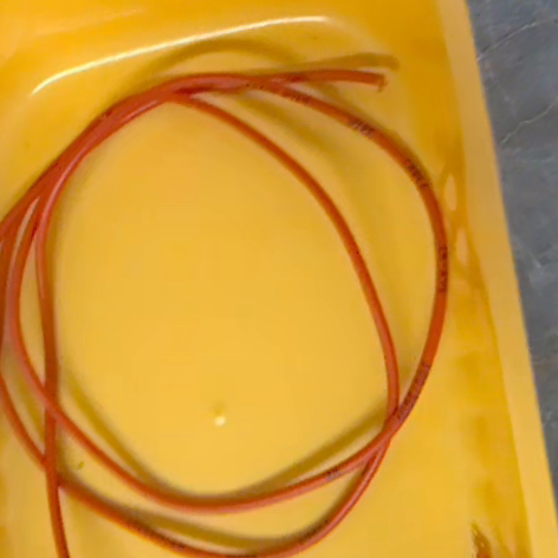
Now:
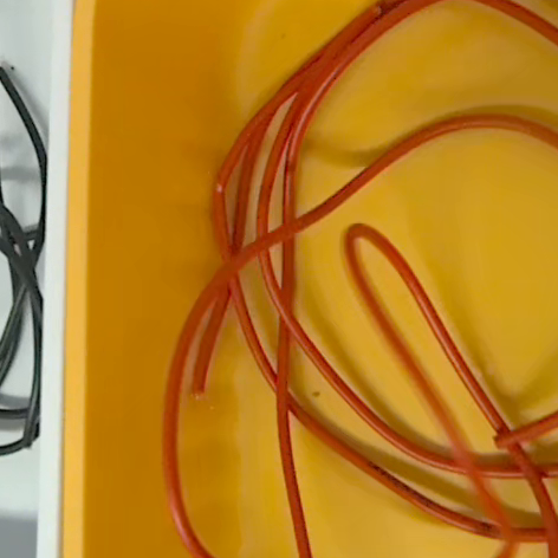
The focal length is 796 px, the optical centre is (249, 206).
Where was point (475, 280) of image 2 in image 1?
[205, 341]
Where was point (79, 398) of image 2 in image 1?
out of view
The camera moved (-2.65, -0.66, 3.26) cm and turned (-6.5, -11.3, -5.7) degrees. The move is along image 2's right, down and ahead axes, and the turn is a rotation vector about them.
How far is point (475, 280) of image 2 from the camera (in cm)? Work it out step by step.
Same point in image 1: (205, 341)
Lens distortion: small, but non-square pixels can throw off triangulation
Depth by eye ≈ 20.3 cm
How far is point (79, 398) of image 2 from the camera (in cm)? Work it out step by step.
Same point in image 1: out of view, so can't triangulate
Depth by eye ≈ 17.5 cm
